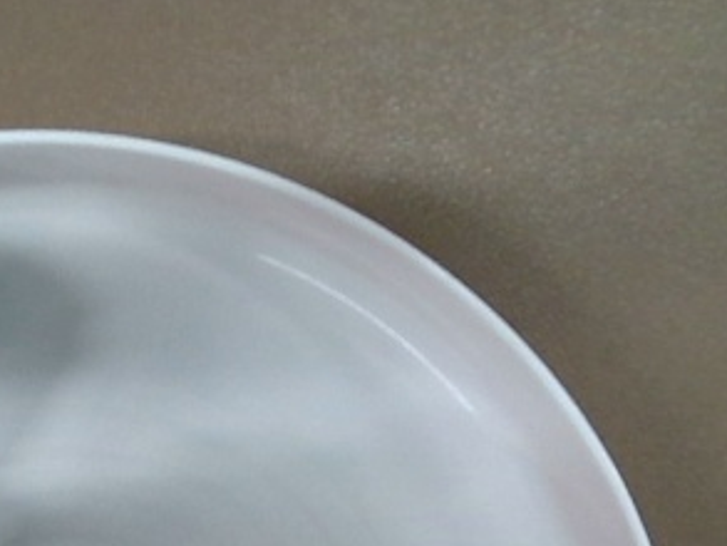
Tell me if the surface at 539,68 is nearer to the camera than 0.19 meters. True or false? True.
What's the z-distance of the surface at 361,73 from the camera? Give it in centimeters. About 14.9 centimeters.
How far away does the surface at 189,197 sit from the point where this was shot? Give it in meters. About 0.136 meters.
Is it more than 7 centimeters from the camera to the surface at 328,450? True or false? True.
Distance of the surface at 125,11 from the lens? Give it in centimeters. About 14.5 centimeters.
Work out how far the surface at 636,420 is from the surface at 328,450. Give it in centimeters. About 4.9 centimeters.
